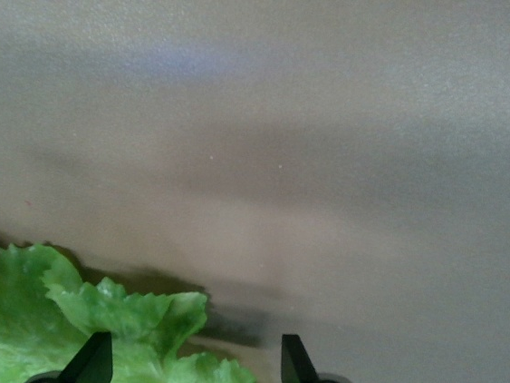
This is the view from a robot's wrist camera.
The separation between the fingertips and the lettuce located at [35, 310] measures 3.0 in.
